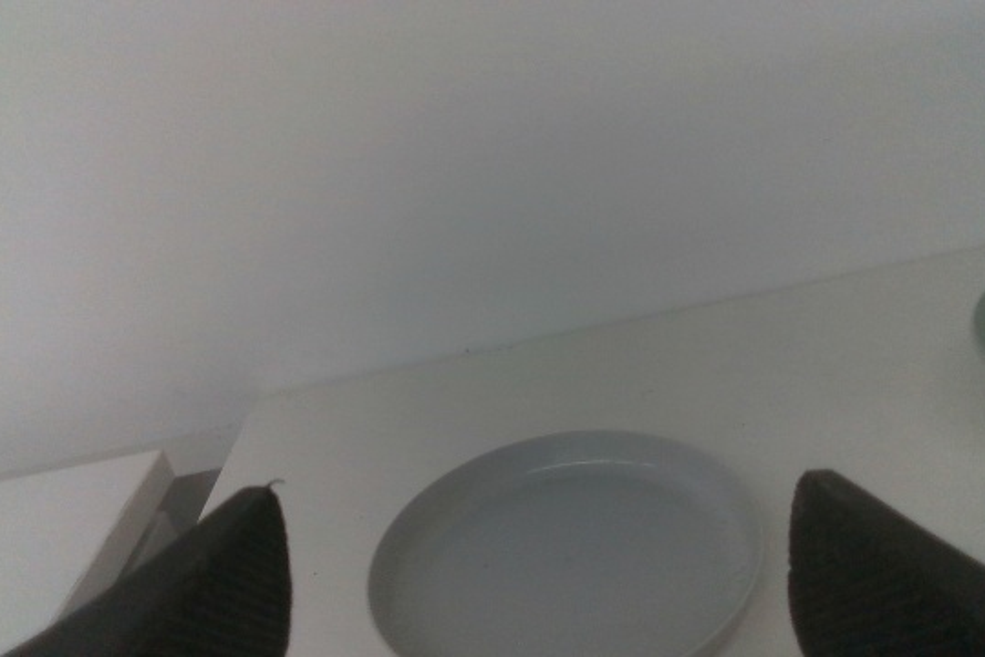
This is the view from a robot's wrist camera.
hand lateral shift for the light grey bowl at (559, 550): 20 millimeters to the right
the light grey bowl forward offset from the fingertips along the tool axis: 247 millimeters
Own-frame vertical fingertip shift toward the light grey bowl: Down
